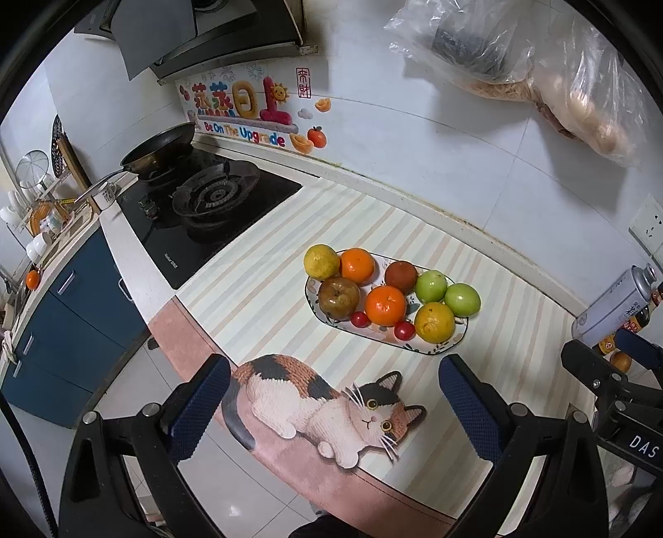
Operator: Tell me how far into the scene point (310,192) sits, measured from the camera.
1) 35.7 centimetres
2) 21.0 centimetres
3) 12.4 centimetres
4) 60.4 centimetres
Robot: 4
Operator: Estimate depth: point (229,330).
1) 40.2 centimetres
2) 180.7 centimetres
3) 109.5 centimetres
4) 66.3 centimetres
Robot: 1
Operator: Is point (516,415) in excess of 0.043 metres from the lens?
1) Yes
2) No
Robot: 1
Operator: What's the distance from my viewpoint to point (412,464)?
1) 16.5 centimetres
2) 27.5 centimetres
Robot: 2
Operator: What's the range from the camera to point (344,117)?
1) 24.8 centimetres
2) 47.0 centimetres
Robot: 2
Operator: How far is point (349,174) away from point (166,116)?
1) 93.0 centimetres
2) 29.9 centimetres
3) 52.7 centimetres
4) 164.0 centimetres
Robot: 1
